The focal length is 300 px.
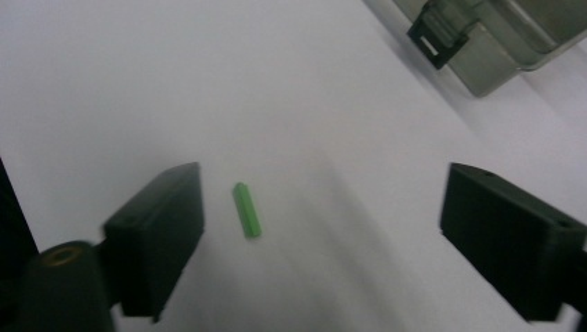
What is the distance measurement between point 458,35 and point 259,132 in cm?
10.3

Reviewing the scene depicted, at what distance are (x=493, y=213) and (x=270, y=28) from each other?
5.65 inches

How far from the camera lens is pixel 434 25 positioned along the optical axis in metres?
0.14

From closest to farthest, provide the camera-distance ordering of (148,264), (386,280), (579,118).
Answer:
(148,264)
(386,280)
(579,118)

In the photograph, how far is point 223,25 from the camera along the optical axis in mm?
167

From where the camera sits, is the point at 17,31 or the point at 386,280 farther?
the point at 17,31

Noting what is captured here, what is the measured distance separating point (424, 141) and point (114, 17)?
0.18 meters

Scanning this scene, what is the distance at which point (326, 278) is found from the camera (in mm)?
137

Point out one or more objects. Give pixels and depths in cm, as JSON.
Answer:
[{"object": "green stick", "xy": [248, 209], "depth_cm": 14.0}]

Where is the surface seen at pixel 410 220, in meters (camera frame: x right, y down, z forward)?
(0.056, 0.027, 0.144)

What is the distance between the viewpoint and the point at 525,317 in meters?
0.07

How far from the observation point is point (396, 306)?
0.14 metres

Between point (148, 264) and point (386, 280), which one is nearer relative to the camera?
point (148, 264)

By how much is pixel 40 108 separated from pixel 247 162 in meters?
0.11

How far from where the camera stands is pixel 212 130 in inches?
5.98

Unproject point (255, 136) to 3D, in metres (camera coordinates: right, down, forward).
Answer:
(-0.019, -0.015, 0.152)

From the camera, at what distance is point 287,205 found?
0.473 ft

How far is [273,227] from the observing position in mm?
141
